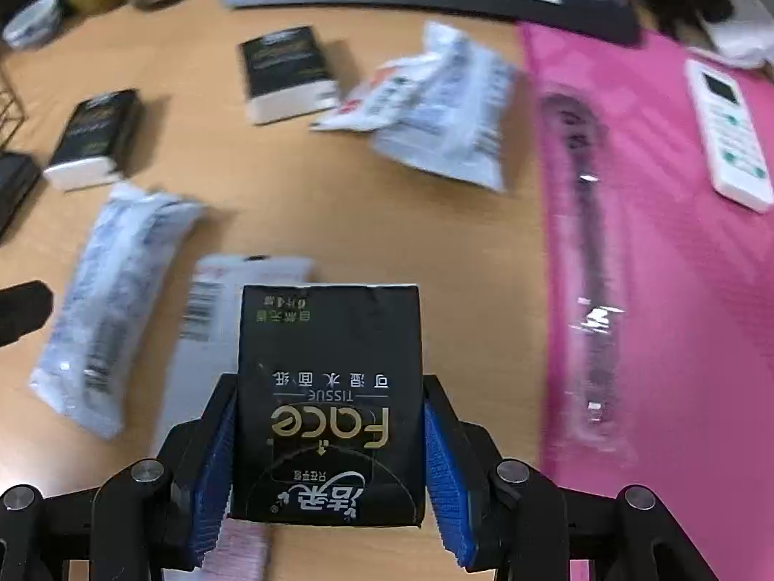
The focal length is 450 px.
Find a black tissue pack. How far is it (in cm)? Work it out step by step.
Position in the image: (328, 423)
Edge pixels: (237, 404), (421, 406)
Apparent span = sqrt((421 - 237)^2 + (406 - 404)^2) = 184 px
Actual span ≈ 4.4 cm
Depth = focal length * actual span / apparent span = 450 * 4.4 / 184 = 10.8 cm
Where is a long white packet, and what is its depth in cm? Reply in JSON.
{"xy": [80, 374], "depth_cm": 15.1}
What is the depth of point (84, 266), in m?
0.17
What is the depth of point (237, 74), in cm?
25.7
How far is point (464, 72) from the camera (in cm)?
19.1
